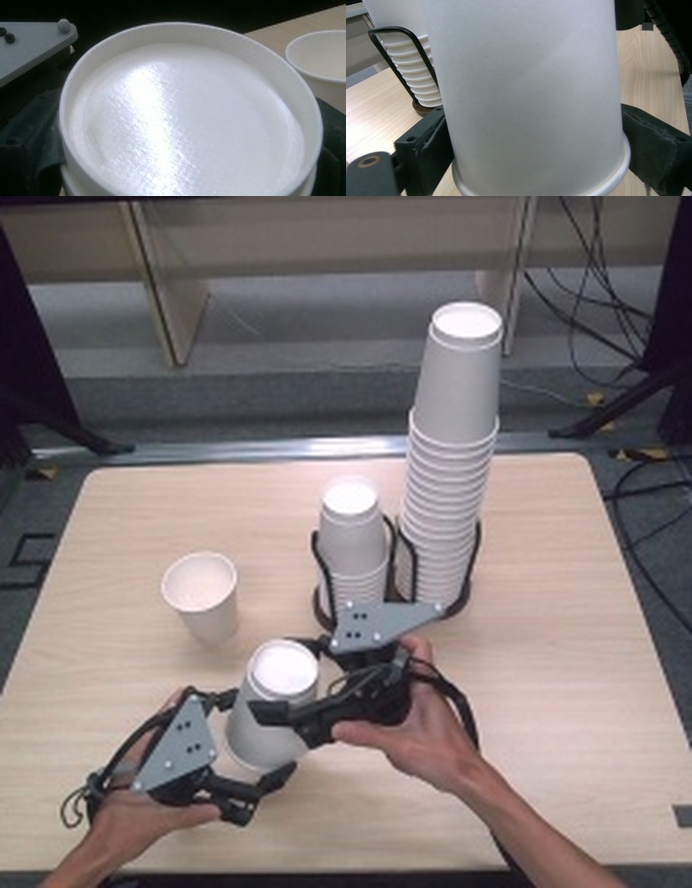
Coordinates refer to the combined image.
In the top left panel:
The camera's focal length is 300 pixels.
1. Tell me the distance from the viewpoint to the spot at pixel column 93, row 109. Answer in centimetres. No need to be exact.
The spot at pixel column 93, row 109 appears at a camera distance of 8 cm.
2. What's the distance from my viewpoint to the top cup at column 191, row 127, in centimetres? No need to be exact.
In this image, the depth of the top cup at column 191, row 127 is roughly 8 cm.
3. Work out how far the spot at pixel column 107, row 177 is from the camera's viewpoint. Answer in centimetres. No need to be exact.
The camera is separated from the spot at pixel column 107, row 177 by 7 cm.
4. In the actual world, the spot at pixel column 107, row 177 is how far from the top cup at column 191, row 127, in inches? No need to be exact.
Measured point to point, the spot at pixel column 107, row 177 and the top cup at column 191, row 127 are 1 in apart.
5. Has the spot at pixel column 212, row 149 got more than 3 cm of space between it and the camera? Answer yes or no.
Yes
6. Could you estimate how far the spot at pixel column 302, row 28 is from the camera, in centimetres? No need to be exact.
The range from the camera to the spot at pixel column 302, row 28 is 51 cm.
